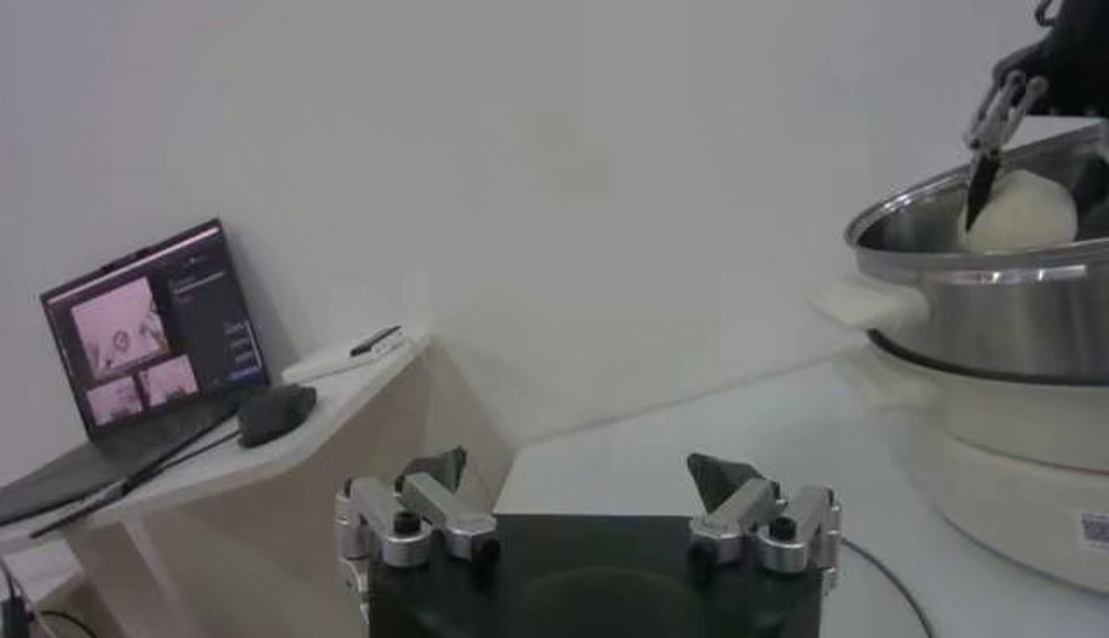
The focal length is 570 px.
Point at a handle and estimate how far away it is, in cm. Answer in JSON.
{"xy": [869, 304], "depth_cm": 35.5}
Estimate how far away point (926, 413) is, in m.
0.369
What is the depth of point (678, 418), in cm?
73.2
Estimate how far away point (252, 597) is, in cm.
101.6
